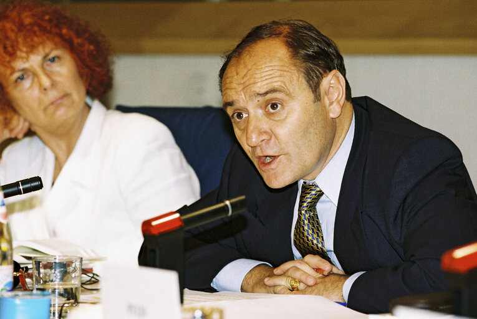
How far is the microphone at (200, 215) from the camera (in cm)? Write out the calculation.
Opposite edges: (141, 229), (246, 204)
Physical span across the view ≈ 13.5 cm
Span in the image = sqrt((246 - 141)^2 + (229 - 204)^2) = 108 px
Focal length ≈ 2210 px
Distance from the camera = focal length * physical span / span in the image = 2210 * 13.5 / 108 = 276.2 cm
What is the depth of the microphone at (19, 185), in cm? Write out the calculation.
Opposite edges: (2, 192), (42, 182)
Physical span across the view ≈ 5.4 cm
Span in the image = sqrt((42 - 2)^2 + (192 - 182)^2) = 41 px
Distance from the camera = focal length * physical span / span in the image = 2210 * 5.4 / 41 = 291.1 cm
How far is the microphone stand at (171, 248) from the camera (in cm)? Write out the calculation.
Opposite edges: (245, 197), (179, 295)
Physical span across the view ≈ 14.8 cm
Span in the image = sqrt((245 - 179)^2 + (295 - 197)^2) = 118 px
Distance from the camera = focal length * physical span / span in the image = 2210 * 14.8 / 118 = 277.2 cm
